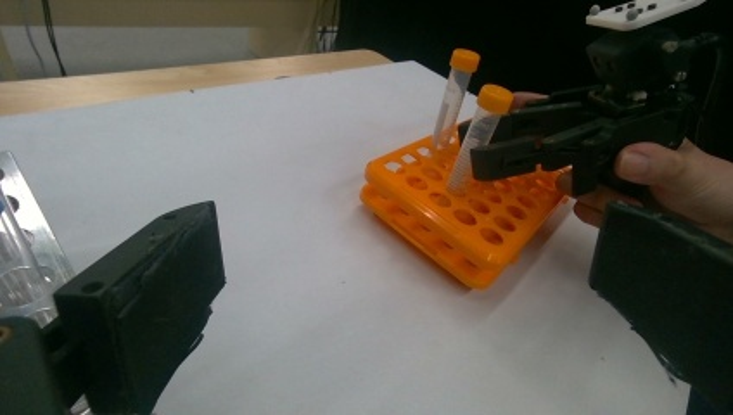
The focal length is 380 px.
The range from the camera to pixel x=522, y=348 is 255 millimeters.
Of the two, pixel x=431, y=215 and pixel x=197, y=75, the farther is pixel x=197, y=75.
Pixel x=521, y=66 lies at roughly 1083 millimeters from the camera.
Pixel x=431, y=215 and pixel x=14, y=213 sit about 220 millimeters from each other.
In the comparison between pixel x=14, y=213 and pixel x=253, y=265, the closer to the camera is pixel x=14, y=213.
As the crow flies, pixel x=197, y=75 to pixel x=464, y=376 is 463 millimeters.
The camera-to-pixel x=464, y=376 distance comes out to 229 millimeters.
